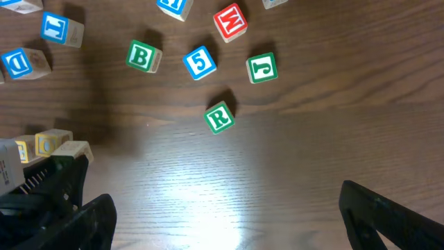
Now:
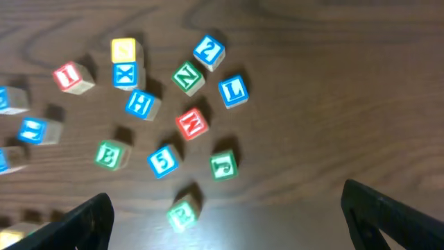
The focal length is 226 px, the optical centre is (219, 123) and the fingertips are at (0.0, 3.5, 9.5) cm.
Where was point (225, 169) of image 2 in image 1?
[265, 70]
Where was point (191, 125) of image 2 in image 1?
[230, 22]
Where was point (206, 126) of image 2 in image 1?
[246, 24]
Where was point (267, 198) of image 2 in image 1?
[301, 106]
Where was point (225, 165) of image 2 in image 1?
[265, 66]
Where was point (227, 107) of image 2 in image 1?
[266, 6]
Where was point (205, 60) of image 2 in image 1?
out of view
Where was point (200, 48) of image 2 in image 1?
out of view
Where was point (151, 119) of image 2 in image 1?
[183, 18]
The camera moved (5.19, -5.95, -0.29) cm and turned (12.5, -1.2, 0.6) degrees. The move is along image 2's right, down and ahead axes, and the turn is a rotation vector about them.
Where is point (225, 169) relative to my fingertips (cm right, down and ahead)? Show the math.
In image 1: (265, 70)
Lens distortion: small
Without the rotation = (265, 70) rotated by (-12.5, 1.2, -0.6) degrees = (268, 120)
Parallax in y = 120 − 169 = -49 px
Pixels from centre = 120 − 123 = -3 px
Depth = (focal length × move down − pixels from centre × move ahead) / parallax = (226 × (-5.95) − (-3) × (-0.29)) / (-49) = (-1344.7 − 0.87) / (-49) = -1345.57 / (-49) = 27.5 cm
Right of the camera = (x − centre x) × depth / focal length = (225 − 219) × 27.5 / 226 = 0.7 cm
Down from the camera = (y − centre y) × depth / focal length = (169 − 123) × 27.5 / 226 = 5.6 cm
From the fingertips = (right, down, depth) − fingertips = (0.7, 5.6, 27.5) − (0.0, 3.5, 9.5) = (0.7, 2.1, 18.0) cm
Would the fingertips close on that exact spot? no
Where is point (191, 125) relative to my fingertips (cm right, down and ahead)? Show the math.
In image 1: (230, 22)
Lens distortion: small
Without the rotation = (230, 22) rotated by (-12.5, 1.2, -0.6) degrees = (233, 76)
Parallax in y = 76 − 125 = -49 px
Pixels from centre = 76 − 123 = -47 px
Depth = (focal length × move down − pixels from centre × move ahead) / parallax = (226 × (-5.95) − (-47) × (-0.29)) / (-49) = (-1344.7 − 13.63) / (-49) = -1358.33 / (-49) = 27.7 cm
Right of the camera = (x − centre x) × depth / focal length = (191 − 219) × 27.7 / 226 = -3.4 cm
Down from the camera = (y − centre y) × depth / focal length = (125 − 123) × 27.7 / 226 = 0.2 cm
From the fingertips = (right, down, depth) − fingertips = (-3.4, 0.2, 27.7) − (0.0, 3.5, 9.5) = (-3.4, -3.3, 18.2) cm
Would the fingertips close on that exact spot? no
